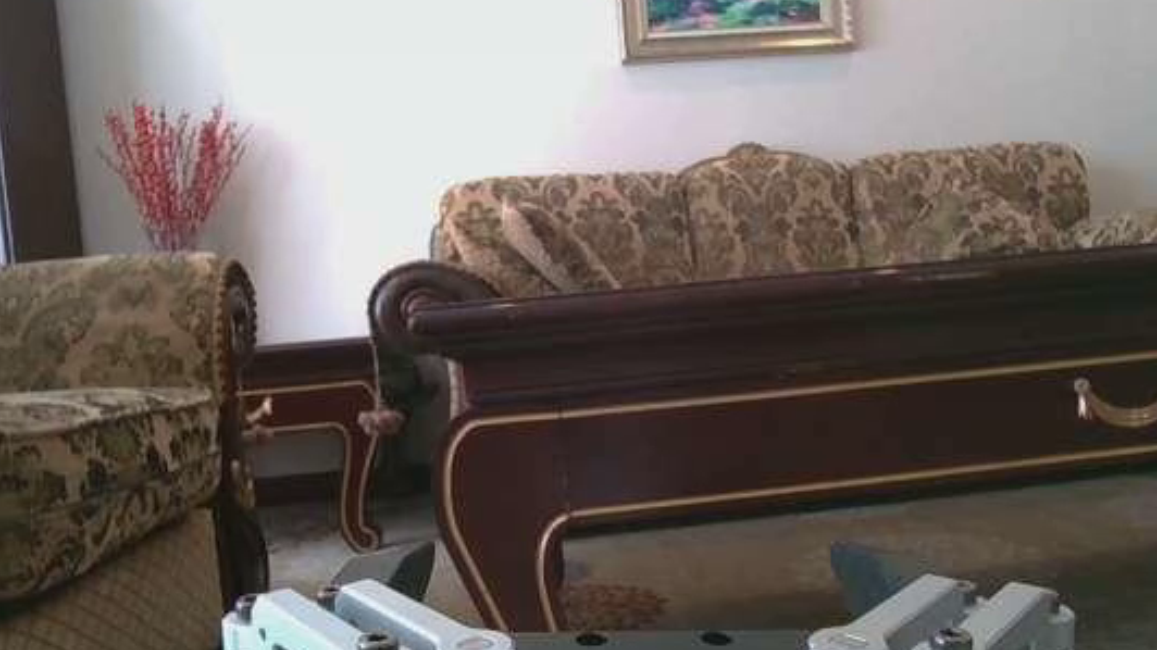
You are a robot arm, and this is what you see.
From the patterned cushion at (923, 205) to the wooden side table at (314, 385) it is 1812 mm.
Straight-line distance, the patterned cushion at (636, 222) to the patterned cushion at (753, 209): 363 mm.
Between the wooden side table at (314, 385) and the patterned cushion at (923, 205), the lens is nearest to the wooden side table.
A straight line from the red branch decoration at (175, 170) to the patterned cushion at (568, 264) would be 1374 mm long.
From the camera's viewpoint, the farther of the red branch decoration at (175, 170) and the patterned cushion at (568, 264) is the red branch decoration.
